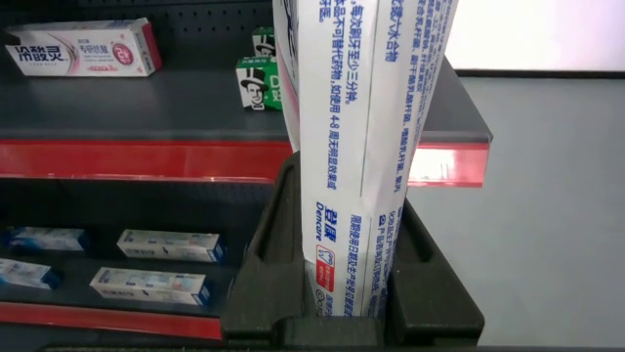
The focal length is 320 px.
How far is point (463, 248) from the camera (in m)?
1.201
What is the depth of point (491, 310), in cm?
105.5
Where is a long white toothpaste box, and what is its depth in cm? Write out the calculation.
Location: (124, 284)
Opposite edges: (91, 281), (209, 290)
Size in pixels = sqrt((209 - 91)**2 + (290 - 281)**2) = 118 px
True size ~ 23.7 cm
Distance = focal length * true size / size in pixels = 320 * 23.7 / 118 = 64.3 cm
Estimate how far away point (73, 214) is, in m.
0.808
